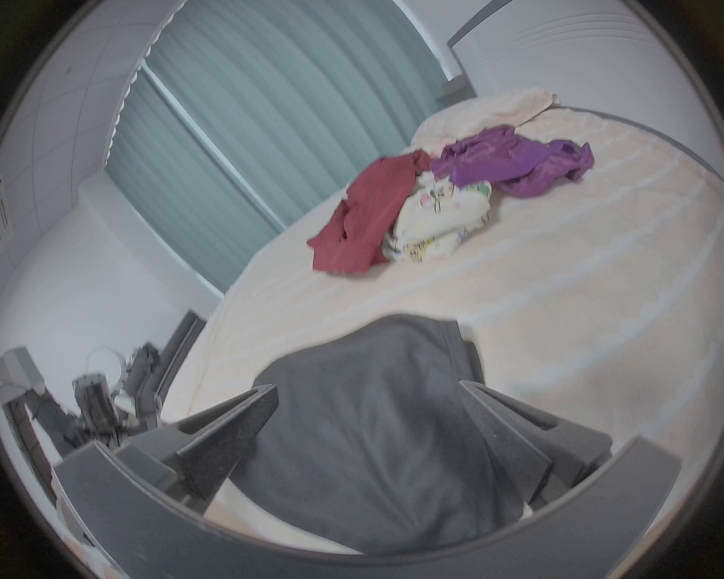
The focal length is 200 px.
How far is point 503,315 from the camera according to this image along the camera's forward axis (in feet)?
0.53

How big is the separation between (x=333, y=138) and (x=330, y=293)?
140.4cm

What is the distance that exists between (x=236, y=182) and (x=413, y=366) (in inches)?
77.78

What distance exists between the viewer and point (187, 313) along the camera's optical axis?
1.92 m

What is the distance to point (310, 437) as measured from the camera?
0.553ft

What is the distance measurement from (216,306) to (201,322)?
31.2 centimetres

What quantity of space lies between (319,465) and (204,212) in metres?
2.32

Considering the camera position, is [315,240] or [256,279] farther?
[256,279]

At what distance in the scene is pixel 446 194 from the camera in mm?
266

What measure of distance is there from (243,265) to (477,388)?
248.0 centimetres

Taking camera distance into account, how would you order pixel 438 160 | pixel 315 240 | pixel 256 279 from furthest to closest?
pixel 256 279 > pixel 315 240 > pixel 438 160

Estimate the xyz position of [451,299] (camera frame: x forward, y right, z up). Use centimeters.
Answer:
(20.7, 10.2, -1.1)

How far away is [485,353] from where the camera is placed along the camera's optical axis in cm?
15.0

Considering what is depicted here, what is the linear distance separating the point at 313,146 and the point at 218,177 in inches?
37.02

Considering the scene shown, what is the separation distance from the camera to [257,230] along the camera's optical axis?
175.3cm

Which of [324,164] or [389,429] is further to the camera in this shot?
[324,164]

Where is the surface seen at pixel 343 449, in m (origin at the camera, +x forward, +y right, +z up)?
(0.143, -0.016, -0.140)

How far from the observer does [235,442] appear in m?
0.06

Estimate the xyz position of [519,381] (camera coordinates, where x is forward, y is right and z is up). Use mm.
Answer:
(119, 124, -72)

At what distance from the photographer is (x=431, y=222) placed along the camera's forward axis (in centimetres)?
24.2

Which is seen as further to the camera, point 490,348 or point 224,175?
point 224,175

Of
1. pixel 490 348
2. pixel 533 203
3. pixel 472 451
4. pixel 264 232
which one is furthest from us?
pixel 264 232

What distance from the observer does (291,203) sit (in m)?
1.57
